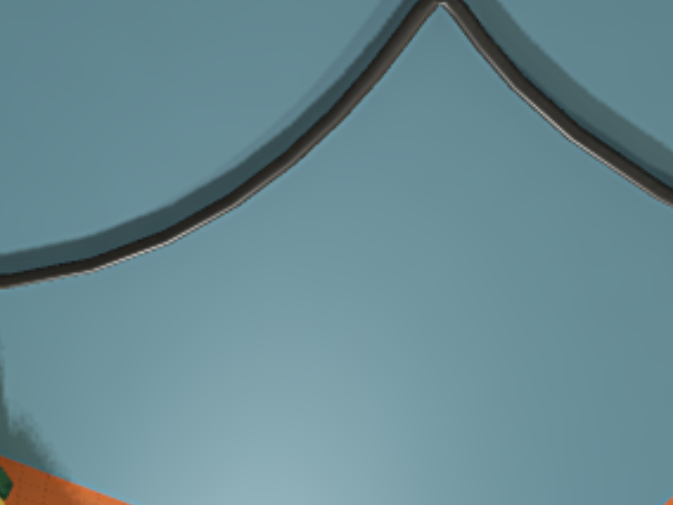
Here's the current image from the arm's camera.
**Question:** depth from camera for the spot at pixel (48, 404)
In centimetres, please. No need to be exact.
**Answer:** 29

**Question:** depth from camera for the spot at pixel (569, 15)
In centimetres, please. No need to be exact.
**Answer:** 19

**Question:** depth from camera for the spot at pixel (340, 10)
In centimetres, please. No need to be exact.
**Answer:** 20

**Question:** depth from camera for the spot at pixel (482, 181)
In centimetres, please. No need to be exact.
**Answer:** 22

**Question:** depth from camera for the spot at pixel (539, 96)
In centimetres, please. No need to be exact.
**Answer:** 20

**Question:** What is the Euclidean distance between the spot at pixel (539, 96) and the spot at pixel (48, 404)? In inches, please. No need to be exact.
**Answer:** 7

